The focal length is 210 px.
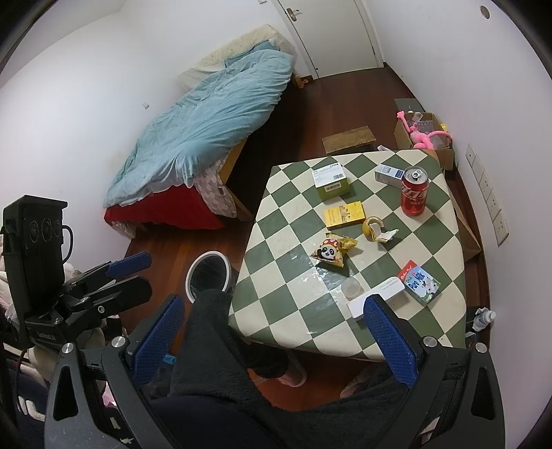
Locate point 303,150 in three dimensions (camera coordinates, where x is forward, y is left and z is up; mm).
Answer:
(1385, -193, 577)

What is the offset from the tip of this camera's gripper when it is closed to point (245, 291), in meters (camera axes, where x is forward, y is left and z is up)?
(0.392, 0.075, -0.108)

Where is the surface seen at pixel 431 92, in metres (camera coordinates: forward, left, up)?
(0.762, -0.899, 0.819)

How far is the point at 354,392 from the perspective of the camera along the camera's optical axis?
46.2 cm

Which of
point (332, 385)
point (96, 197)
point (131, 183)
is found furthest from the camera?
point (96, 197)

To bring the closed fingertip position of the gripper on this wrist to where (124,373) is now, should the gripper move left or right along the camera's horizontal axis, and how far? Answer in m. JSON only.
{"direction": "left", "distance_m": 0.063}

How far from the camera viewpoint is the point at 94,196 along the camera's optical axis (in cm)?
143.9

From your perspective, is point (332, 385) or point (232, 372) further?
point (332, 385)

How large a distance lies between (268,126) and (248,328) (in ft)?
5.88

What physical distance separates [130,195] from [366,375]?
162.6 centimetres

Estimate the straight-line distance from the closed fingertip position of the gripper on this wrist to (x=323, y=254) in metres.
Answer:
0.32

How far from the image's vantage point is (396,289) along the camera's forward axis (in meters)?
0.33

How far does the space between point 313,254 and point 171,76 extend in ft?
10.30

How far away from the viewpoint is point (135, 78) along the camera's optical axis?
63.41 inches

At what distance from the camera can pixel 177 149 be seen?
83.1 cm

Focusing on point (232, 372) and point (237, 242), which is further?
point (237, 242)

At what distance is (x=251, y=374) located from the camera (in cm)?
78.2

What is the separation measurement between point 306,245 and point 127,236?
2.03 metres

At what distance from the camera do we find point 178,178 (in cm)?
87.3

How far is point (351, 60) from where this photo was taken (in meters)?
1.71

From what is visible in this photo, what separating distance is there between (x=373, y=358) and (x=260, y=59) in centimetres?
230.6

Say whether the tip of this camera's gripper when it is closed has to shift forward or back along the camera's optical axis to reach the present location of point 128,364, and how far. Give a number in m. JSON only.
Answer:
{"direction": "back", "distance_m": 0.062}

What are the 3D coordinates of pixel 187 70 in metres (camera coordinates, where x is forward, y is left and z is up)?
(2.018, 1.165, 2.169)

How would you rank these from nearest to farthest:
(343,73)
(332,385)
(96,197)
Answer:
(332,385) → (96,197) → (343,73)

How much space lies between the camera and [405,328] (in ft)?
0.23

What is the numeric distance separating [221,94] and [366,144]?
3.852 feet
